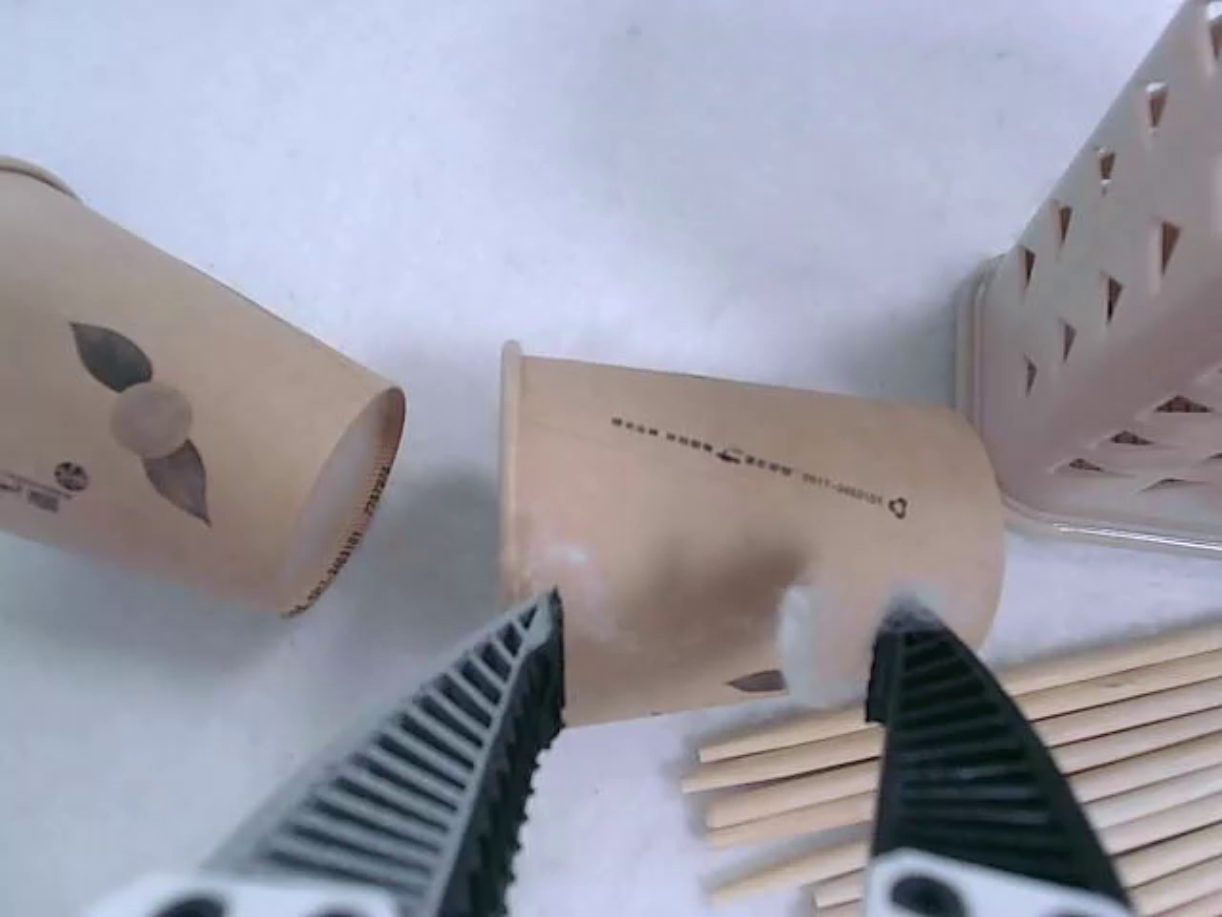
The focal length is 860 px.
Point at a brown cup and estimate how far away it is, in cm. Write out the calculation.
Location: (745, 497)
Edges: (503, 534), (1003, 534)
Size in pixels = 1003 - 503 = 500 px
Actual size ≈ 8.3 cm
Depth = focal length * actual size / size in pixels = 860 * 8.3 / 500 = 14.3 cm
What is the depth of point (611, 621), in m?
0.13
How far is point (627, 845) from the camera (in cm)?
18.1
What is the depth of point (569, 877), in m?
0.18
